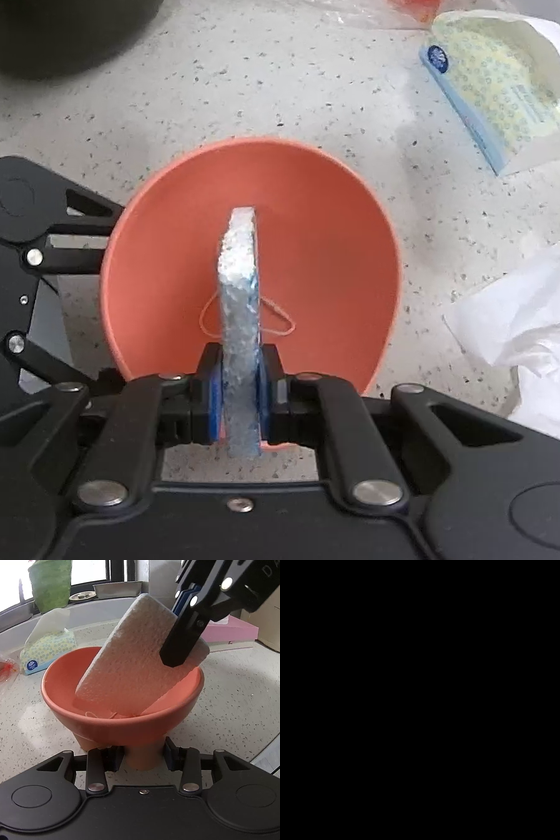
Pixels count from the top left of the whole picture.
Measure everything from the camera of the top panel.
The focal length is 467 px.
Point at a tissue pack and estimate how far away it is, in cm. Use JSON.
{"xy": [500, 90], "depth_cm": 28.3}
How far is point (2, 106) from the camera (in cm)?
32.9
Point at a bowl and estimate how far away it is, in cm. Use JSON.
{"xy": [319, 240], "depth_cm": 23.7}
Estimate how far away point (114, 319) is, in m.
0.181
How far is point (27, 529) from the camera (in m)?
0.045
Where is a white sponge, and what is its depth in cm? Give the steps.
Location: (238, 290)
Opposite edges: (221, 334), (261, 332)
Apparent size = √((261 − 221)² + (334 − 332)²) = 40 px
Actual size ≈ 1.0 cm
Depth = focal length × actual size ÷ apparent size = 467 × 1.0 ÷ 40 = 11.7 cm
